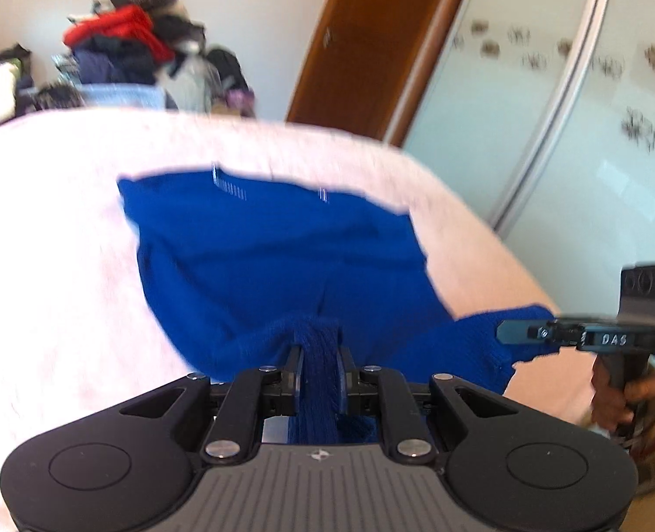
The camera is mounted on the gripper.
quick q: the wooden door at (x=358, y=59) under 200 inches from the cam? Yes or no?
Answer:
Yes
Find the distance between the pale pink bed cover at (x=53, y=246) and point (x=343, y=101).
Answer:
About 103.2 inches.
I want to know how far the pale pink bed cover at (x=53, y=246) is from the camera.
Answer:
10.8 inches, roughly.
Say the depth of point (x=433, y=456).
Answer:
Depth: 2.2 inches.
Less than 23 inches from the camera: is that where the royal blue knit sweater at (x=279, y=255) is? Yes or no?
Answer:
Yes
